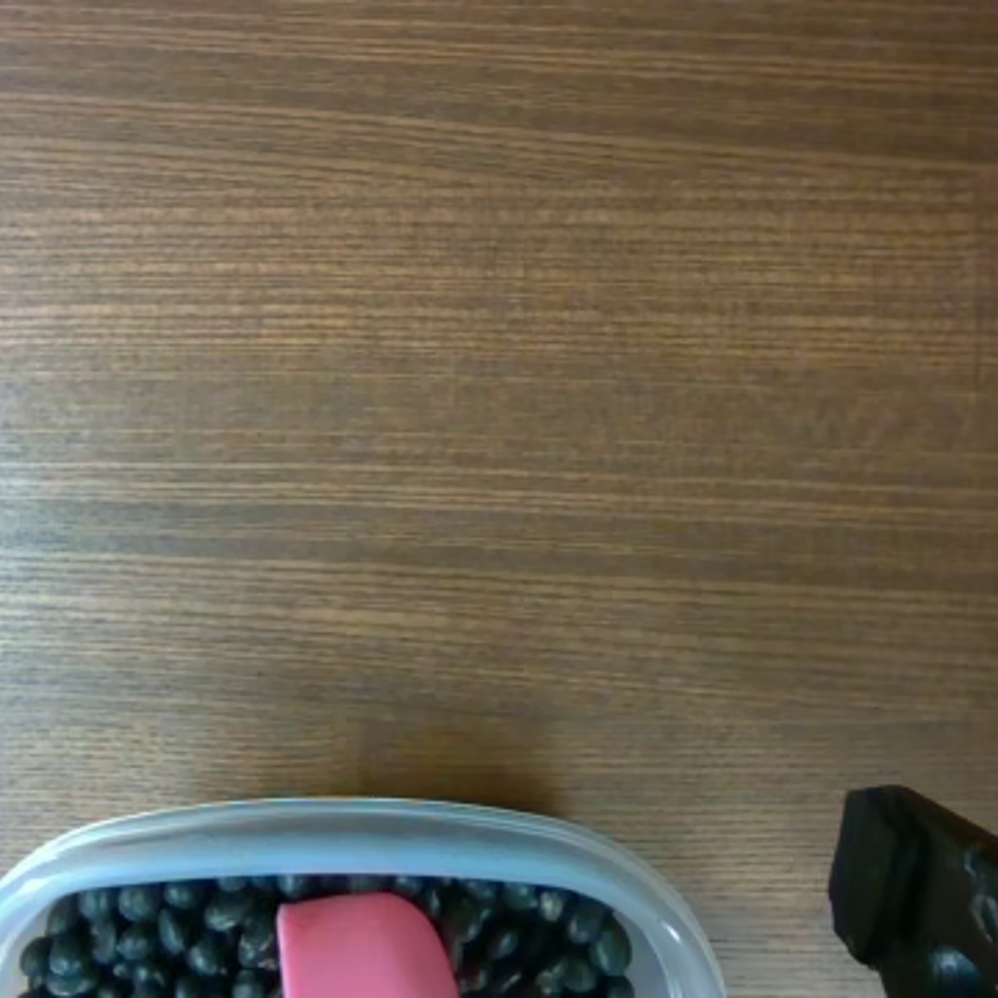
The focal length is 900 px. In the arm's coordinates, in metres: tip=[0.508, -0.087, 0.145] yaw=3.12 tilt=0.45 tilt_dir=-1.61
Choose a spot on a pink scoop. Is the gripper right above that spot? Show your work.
Pink scoop: pixel (359, 941)
Going straight down, the gripper lands at: (423, 638)
Gap right in the image ≈ -0.013 m
Gap up in the image ≈ -0.056 m
Image right, in the arm's axes = (cos(yaw), sin(yaw)) = (cos(3.12), sin(3.12)) = (-1.000, 0.022)
Image up, in the arm's axes = (-sin(yaw), cos(yaw)) = (-0.022, -1.000)
Move = gap right × image right + gap up × image up = -0.013 × (-1.000, 0.022) + (-0.056) × (-0.022, -1.000) = (0.014, 0.056) m
New position = tip + move = (0.508, -0.087) + (0.014, 0.056) = (0.522, -0.031) m
Distance to move = √(0.014² + 0.056²) = 0.058 m
Lined up (within 0.02 m)? 0.058 ≥ 0.02, so no
